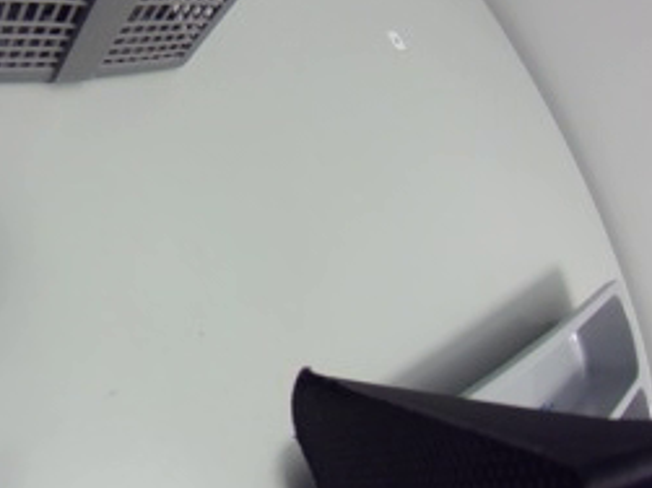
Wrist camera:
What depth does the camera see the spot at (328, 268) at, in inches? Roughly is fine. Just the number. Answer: 13
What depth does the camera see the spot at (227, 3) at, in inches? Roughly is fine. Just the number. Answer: 10
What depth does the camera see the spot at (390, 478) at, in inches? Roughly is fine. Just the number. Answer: 3
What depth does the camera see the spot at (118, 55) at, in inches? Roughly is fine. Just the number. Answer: 10
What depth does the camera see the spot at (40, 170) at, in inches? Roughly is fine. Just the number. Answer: 9
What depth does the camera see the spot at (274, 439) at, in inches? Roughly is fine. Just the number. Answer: 11
